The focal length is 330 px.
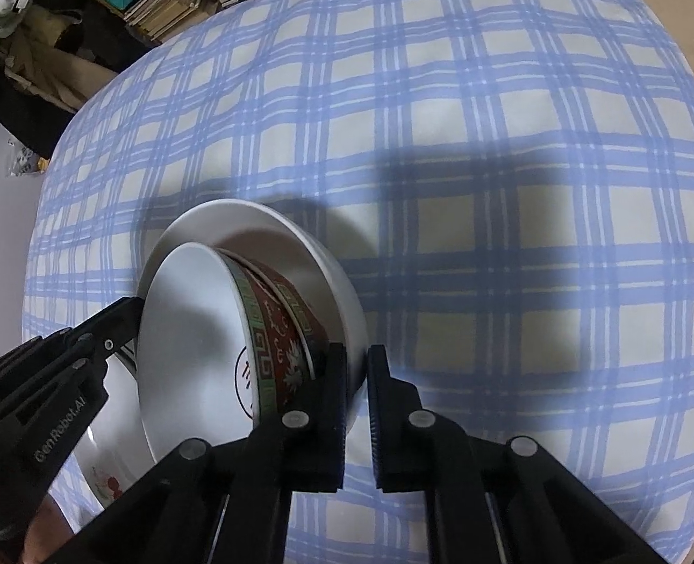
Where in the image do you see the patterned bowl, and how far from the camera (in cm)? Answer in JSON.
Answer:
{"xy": [277, 333], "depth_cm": 10.4}

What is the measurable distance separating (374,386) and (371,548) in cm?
13.5

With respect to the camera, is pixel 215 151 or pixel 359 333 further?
pixel 215 151

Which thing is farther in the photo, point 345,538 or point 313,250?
point 345,538

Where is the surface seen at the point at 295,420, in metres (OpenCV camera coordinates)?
(-0.013, 0.034, 0.076)

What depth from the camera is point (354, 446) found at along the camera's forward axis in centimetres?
15.8

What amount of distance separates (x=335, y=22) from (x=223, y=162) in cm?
13.3

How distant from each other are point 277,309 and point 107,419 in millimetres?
247

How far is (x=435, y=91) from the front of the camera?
15.7 centimetres

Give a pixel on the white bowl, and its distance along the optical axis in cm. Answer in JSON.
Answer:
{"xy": [257, 231], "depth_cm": 14.0}

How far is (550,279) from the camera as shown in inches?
5.05

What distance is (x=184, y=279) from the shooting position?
0.143 m

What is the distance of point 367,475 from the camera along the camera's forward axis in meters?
0.153

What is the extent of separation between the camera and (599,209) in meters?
0.120

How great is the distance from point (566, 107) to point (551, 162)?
0.120ft

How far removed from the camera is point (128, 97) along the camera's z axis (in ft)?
0.918

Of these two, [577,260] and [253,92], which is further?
[253,92]

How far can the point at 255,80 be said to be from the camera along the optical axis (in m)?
0.202

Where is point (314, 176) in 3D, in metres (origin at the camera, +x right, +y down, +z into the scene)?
(-0.018, -0.059, 0.178)
